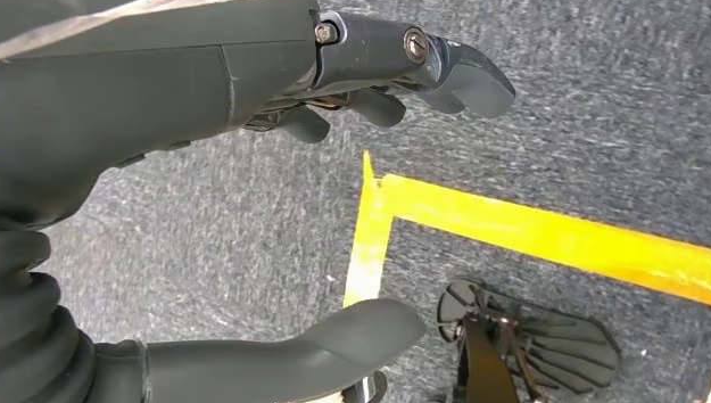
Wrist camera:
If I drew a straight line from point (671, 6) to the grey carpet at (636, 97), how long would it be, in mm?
88 millimetres

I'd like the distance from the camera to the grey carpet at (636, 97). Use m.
0.480 metres

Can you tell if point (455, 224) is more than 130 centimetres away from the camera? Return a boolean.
false

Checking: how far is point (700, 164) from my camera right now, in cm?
45.4 centimetres

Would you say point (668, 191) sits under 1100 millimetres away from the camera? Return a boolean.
true

